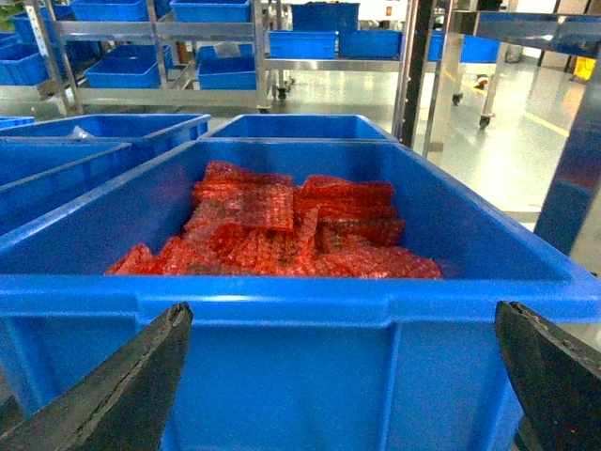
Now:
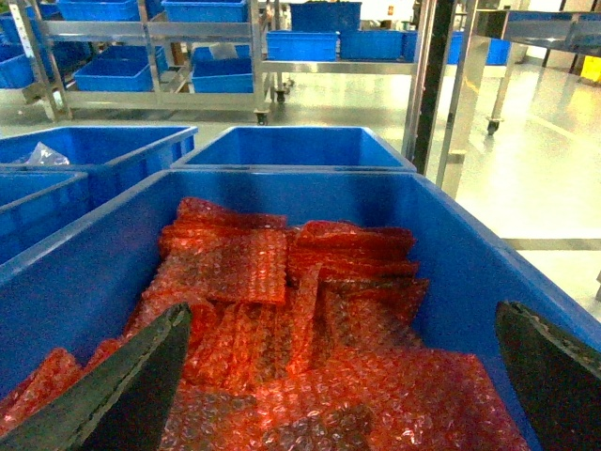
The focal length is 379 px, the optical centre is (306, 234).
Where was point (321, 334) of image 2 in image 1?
[320, 253]
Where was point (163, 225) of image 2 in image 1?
[195, 182]
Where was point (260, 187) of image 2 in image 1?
[271, 153]
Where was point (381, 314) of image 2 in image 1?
[367, 244]
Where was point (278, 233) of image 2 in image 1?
[286, 186]
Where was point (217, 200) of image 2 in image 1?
[237, 163]
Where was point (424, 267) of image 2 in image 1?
[401, 211]
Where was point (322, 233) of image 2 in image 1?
[321, 184]
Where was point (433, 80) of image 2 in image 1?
[417, 71]
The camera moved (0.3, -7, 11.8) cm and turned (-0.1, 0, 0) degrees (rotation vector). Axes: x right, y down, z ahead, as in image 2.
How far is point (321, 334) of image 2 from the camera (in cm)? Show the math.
In image 1: (320, 253)
Lens distortion: small
Without the rotation = (320, 253) rotated by (0.1, 0, 0) degrees = (320, 252)
Disparity in y = 252 - 334 = -82 px
Pixels from centre = 252 - 234 = 18 px
Depth = (focal length × move down - pixels from centre × move ahead) / disparity = (379 × (-7) - 18 × 11.8) / (-82) = (-2653 - 212.4) / (-82) = -2865.4 / (-82) = 34.9 cm
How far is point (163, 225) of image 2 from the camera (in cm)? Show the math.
In image 1: (195, 182)
Lens distortion: small
Without the rotation = (195, 182) rotated by (0.1, 0, 0) degrees = (195, 181)
Disparity in y = 181 - 225 = -44 px
Pixels from centre = 181 - 234 = -53 px
Depth = (focal length × move down - pixels from centre × move ahead) / disparity = (379 × (-7) - (-53) × 11.8) / (-44) = (-2653 - (-625.4)) / (-44) = -2027.6 / (-44) = 46.1 cm
